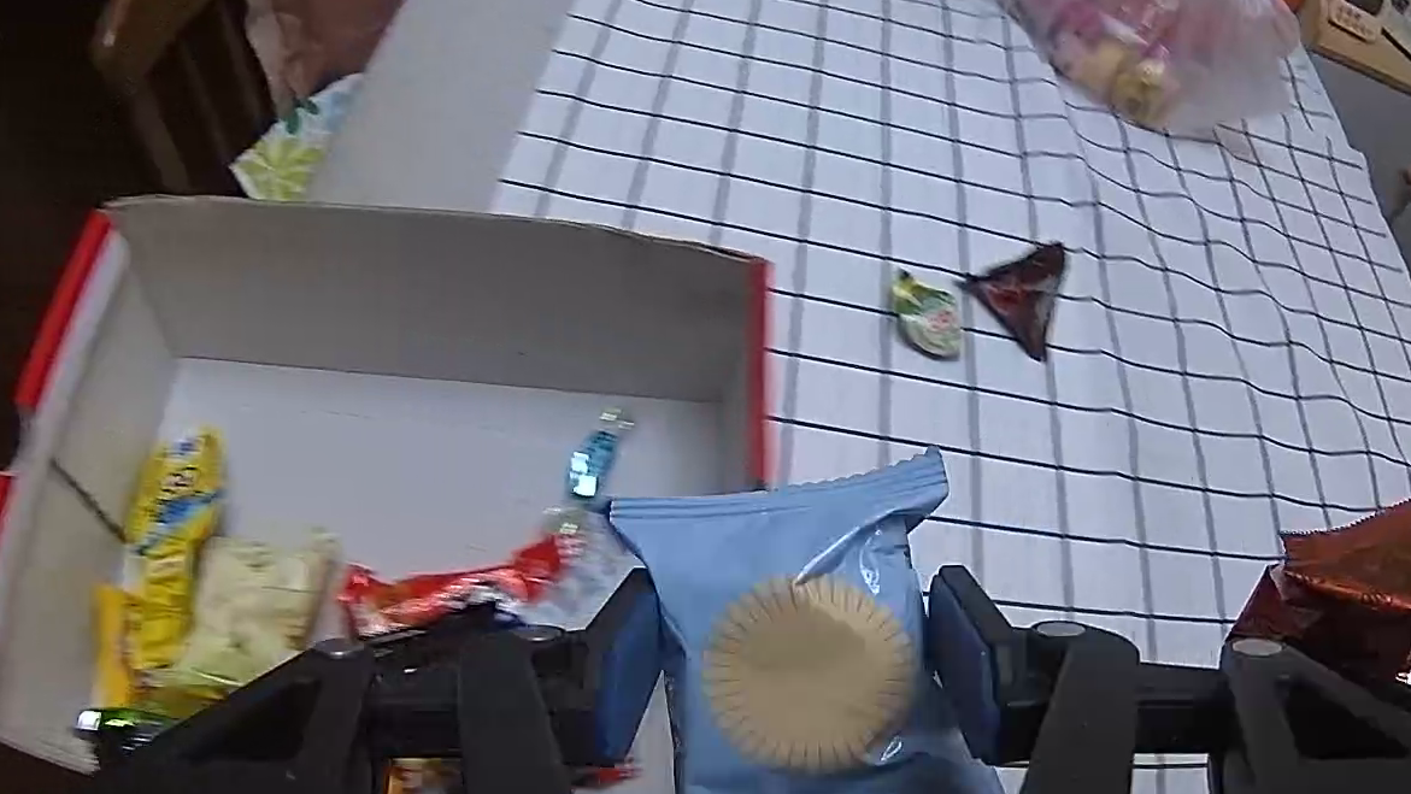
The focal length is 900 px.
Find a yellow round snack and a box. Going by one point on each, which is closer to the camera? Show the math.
Yellow round snack: at (810, 666), depth ≈ 13.8 cm
Box: at (401, 378), depth ≈ 39.1 cm
Compare the depths: 13.8 < 39.1
Closer: yellow round snack
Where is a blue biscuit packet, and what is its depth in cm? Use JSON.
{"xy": [703, 547], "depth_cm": 15.0}
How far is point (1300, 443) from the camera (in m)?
0.498
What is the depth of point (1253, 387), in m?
0.513
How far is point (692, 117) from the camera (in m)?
0.525
